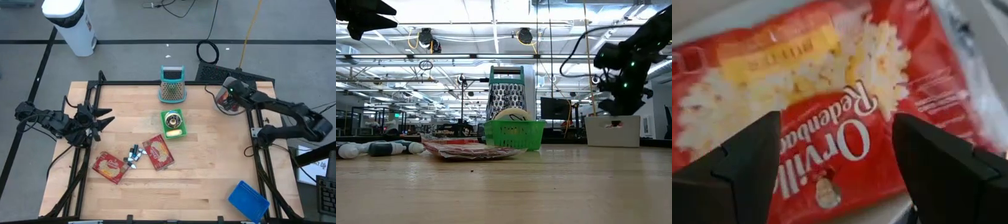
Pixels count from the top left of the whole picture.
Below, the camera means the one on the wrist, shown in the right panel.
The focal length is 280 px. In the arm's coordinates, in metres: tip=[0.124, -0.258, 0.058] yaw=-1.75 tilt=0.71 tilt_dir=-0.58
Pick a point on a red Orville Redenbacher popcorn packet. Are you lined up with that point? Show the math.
Red Orville Redenbacher popcorn packet: at (816, 107)
Where the gripper would land if lowered vertically: (820, 125)
Offset right in the picture ≈ -0.001 m
Offset up in the picture ≈ 0.008 m
Picture right, in the arm's axes = (cos(yaw), sin(yaw)) = (cos(-1.75), sin(-1.75)) = (-0.178, -0.984)
Picture up, in the arm's axes = (-sin(yaw), cos(yaw)) = (0.984, -0.178)
Move = offset right · picture right + offset up · picture up = -0.001 · (-0.178, -0.984) + 0.008 · (0.984, -0.178) = (0.008, 0.000) m
New position = tip + move = (0.124, -0.258) + (0.008, 0.000) = (0.132, -0.258) m
Distance to move = √(0.008² + 0.000²) = 0.008 m
Lined up (within 0.02 m)? 0.008 < 0.02, so yes
